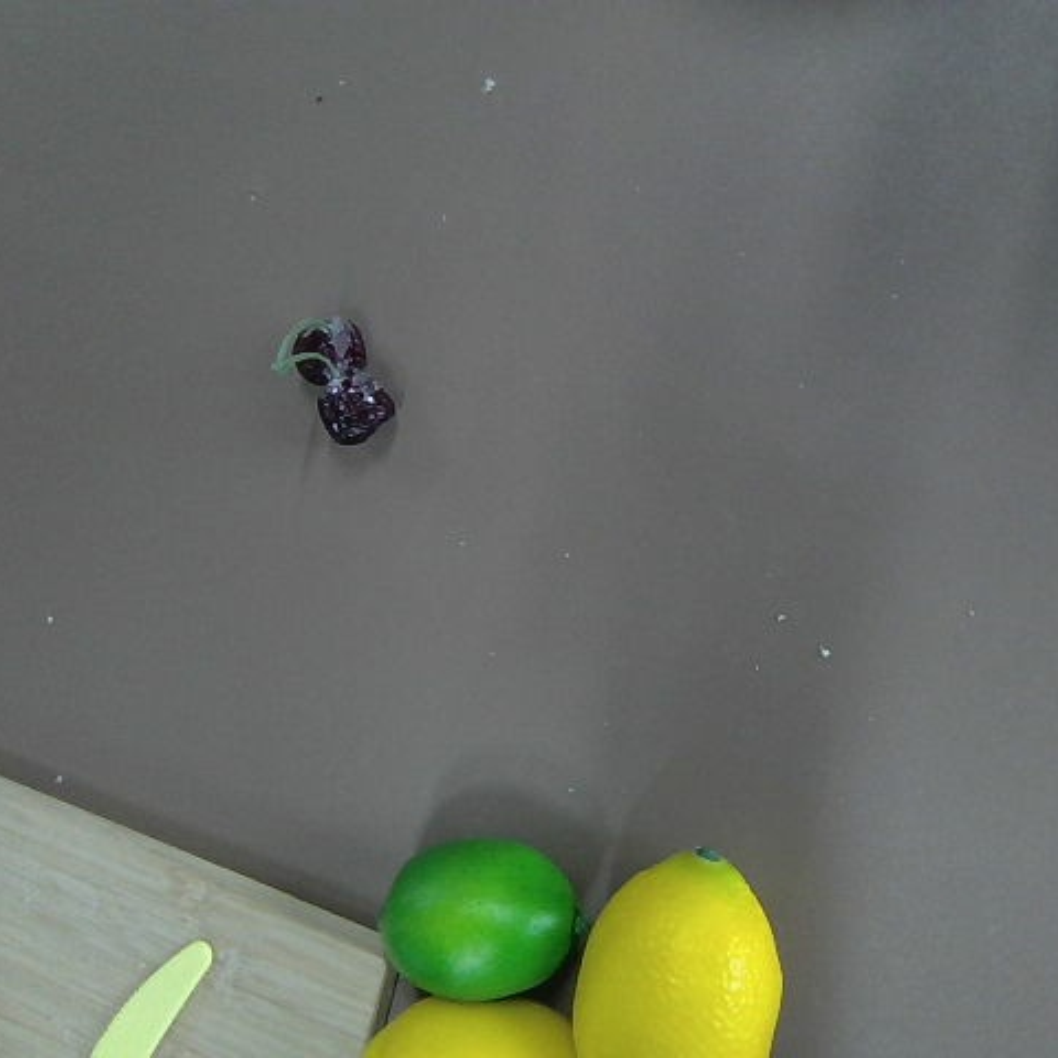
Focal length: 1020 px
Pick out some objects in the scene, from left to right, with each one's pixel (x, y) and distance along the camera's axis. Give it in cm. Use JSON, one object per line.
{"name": "yellow-green knife", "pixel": [144, 1019], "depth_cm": 40.0}
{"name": "dark red cherry", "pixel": [322, 349], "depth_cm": 38.4}
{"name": "green lime", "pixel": [463, 920], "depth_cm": 34.1}
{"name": "yellow lemon", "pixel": [682, 962], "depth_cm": 32.0}

